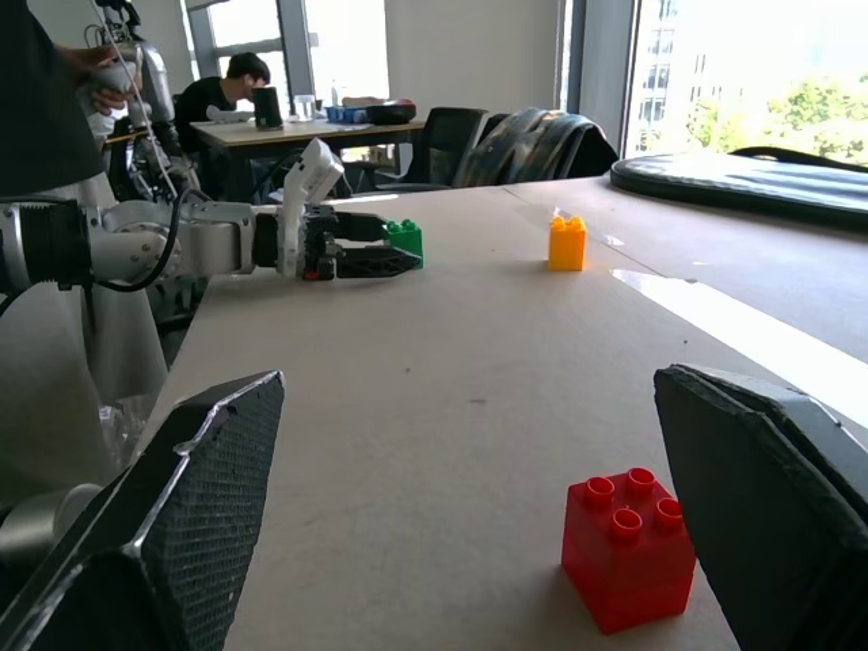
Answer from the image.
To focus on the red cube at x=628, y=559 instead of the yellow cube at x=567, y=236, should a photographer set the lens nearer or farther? nearer
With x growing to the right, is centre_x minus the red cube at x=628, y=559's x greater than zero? no
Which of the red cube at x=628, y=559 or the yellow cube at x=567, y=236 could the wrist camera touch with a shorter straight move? the red cube
